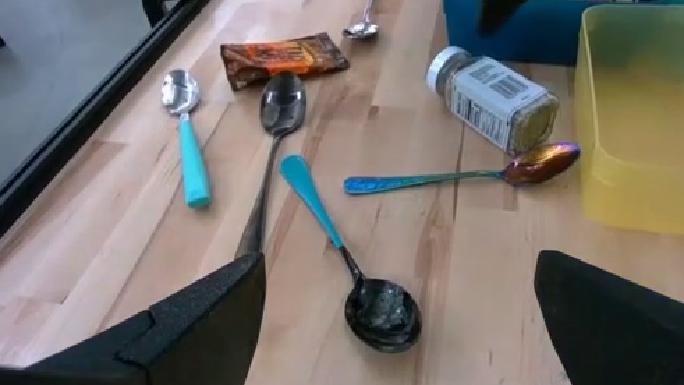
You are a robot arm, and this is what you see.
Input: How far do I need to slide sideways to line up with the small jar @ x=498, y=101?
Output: I'd say 9.3 centimetres to the right.
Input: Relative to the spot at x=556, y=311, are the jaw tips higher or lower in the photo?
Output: The jaw tips are higher in the photo.
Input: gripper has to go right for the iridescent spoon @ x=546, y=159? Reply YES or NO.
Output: YES
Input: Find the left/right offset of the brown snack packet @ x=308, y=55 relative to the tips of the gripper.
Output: Best guess: 6.7 centimetres to the left.
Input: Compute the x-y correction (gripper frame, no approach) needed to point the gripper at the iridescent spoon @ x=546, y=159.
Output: Move 12.2 centimetres to the right and 3.3 centimetres down.
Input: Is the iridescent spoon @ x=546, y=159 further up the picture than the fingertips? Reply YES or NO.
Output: YES.
